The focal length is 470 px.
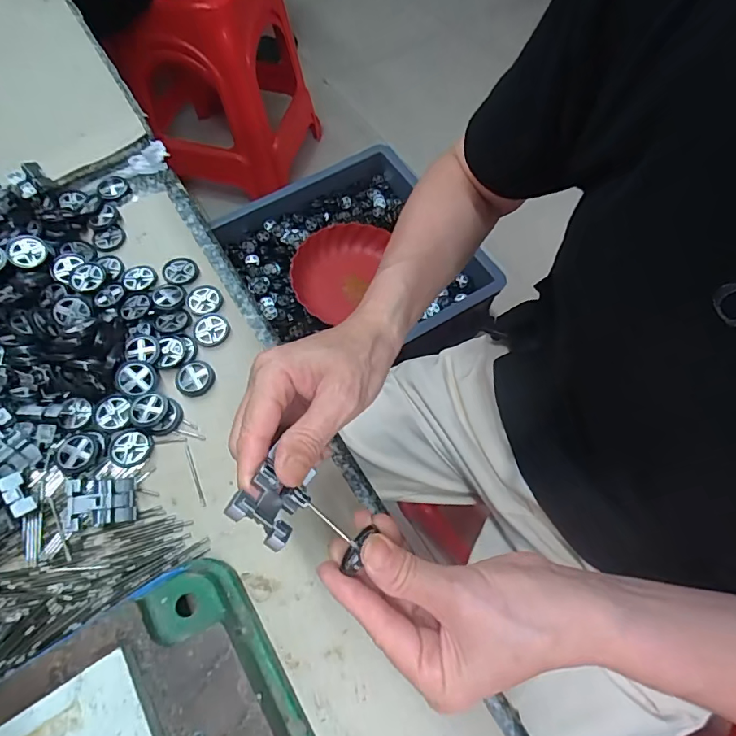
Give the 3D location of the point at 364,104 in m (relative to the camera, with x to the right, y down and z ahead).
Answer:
(-0.012, -0.887, 1.561)

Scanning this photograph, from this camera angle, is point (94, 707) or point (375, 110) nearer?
point (94, 707)

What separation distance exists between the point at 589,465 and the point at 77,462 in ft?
1.26

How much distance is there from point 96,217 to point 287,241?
0.54m

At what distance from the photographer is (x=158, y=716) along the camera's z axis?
0.758 ft

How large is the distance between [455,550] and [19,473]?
676 mm

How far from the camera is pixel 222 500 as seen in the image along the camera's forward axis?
314 mm

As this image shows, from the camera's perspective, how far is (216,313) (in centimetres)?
37.0

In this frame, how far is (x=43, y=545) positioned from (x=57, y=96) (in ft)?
2.06

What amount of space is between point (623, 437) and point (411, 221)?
24.7cm

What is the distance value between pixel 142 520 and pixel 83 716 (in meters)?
0.11

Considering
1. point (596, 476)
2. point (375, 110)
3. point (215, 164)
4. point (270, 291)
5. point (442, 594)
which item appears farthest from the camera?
point (375, 110)

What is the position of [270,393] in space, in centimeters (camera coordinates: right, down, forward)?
(-5.0, 1.3, 24.0)

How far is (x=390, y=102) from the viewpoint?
1632mm

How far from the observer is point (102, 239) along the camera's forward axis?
403 millimetres

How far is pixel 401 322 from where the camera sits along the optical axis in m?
0.29

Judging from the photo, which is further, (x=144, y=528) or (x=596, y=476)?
(x=596, y=476)

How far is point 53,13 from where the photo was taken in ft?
1.76

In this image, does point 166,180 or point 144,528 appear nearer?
point 144,528

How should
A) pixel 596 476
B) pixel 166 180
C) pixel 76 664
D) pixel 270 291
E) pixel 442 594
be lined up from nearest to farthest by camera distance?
pixel 442 594 → pixel 76 664 → pixel 596 476 → pixel 166 180 → pixel 270 291

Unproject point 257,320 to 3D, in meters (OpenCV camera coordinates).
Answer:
(-0.088, -0.038, 0.373)

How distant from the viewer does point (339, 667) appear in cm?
27.3

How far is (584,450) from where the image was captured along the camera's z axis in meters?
0.40
